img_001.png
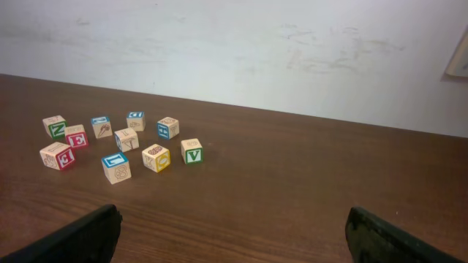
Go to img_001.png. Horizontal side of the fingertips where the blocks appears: left
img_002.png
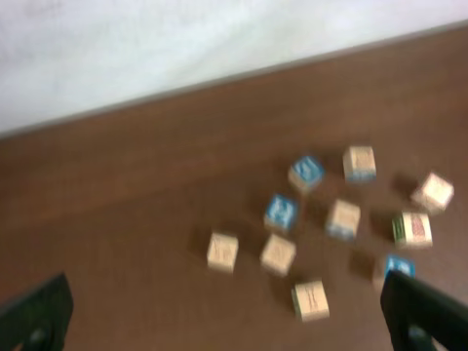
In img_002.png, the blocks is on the right.
